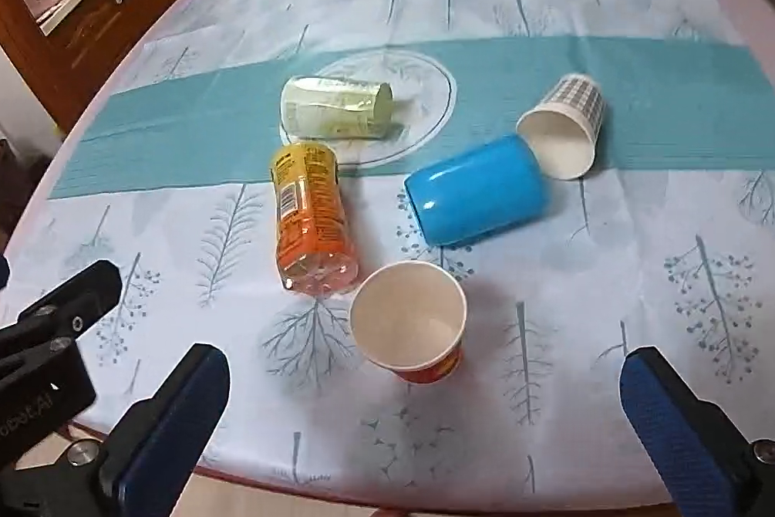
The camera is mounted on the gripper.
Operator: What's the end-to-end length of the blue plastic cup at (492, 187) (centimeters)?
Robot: about 10.4 centimeters
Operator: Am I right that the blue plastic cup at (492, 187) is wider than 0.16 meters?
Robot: no
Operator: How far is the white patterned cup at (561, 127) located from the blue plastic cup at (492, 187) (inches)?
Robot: about 3.7 inches
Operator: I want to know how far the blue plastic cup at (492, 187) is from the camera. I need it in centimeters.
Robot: about 37.1 centimeters
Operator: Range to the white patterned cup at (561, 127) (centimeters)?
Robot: about 40.4 centimeters
